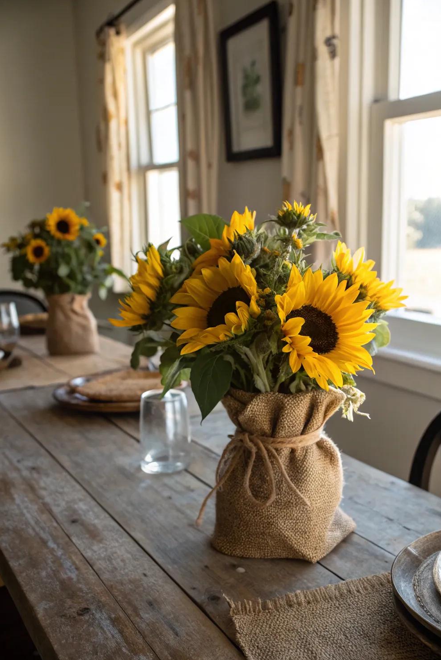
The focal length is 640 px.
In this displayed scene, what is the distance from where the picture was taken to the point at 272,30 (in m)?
2.36

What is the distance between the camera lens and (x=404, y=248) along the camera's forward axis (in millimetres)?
2038

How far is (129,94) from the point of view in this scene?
152 inches

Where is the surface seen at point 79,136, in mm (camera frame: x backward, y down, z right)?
(-4507, -1359, -986)

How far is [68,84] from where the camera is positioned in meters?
4.43

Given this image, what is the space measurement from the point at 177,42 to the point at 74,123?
1768 mm

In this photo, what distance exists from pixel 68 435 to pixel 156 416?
31 cm

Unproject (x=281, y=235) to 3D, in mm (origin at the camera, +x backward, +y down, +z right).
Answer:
(-749, -110, 71)

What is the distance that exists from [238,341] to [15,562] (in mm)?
400

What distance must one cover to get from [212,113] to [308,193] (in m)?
0.85

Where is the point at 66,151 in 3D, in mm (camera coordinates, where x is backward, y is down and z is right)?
(-4464, -1241, -1067)

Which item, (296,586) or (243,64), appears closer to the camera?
(296,586)

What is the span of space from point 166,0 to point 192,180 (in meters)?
0.98

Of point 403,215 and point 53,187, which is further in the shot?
point 53,187

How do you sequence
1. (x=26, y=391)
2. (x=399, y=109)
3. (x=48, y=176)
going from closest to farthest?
(x=26, y=391) → (x=399, y=109) → (x=48, y=176)

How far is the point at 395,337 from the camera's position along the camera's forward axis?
2.01m

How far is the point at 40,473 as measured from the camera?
1094 millimetres

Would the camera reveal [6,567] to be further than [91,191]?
No

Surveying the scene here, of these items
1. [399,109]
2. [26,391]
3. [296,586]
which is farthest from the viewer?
[399,109]

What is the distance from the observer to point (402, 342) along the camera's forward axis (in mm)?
1982

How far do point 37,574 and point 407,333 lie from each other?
1.46 metres

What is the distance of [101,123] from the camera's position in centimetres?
392

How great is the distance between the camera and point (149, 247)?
31.6 inches
